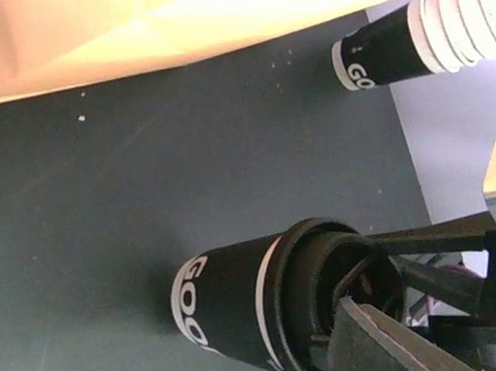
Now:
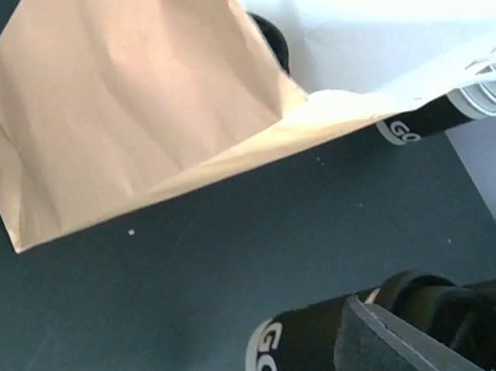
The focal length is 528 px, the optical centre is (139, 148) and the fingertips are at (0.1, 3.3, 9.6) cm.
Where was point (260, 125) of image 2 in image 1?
out of view
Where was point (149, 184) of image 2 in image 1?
out of view
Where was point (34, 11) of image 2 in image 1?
out of view
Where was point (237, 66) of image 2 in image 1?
out of view
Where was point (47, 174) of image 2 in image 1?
out of view
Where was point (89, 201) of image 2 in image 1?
[68, 32]
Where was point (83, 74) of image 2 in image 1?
out of view
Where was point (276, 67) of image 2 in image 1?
out of view
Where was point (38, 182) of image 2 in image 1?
out of view
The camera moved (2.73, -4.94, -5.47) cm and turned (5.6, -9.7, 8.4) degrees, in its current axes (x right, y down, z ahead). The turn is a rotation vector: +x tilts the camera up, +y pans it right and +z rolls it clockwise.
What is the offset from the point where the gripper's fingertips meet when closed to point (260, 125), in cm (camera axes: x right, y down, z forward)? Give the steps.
In image 1: out of view, so can't triangulate
Estimated depth ≈ 16.0 cm
Right of the camera = (x − centre x) × depth ÷ focal length = (260 − 139) × 16.0 ÷ 528 = 3.7 cm
Down from the camera = (y − centre y) × depth ÷ focal length = (125 − 148) × 16.0 ÷ 528 = -0.7 cm
Offset = (right, down, depth) − fingertips = (3.7, -0.7, 16.0) − (0.1, 3.3, 9.6) = (3.6, -4.0, 6.4) cm
Between the fingers? no
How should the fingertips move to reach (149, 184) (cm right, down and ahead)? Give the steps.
In image 1: out of view, so can't triangulate
Estimated depth ≈ 21.5 cm
Right of the camera = (x − centre x) × depth ÷ focal length = (149 − 139) × 21.5 ÷ 528 = 0.4 cm
Down from the camera = (y − centre y) × depth ÷ focal length = (184 − 148) × 21.5 ÷ 528 = 1.5 cm
Offset = (right, down, depth) − fingertips = (0.4, 1.5, 21.5) − (0.1, 3.3, 9.6) = (0.3, -1.8, 11.9) cm
Between the fingers? no
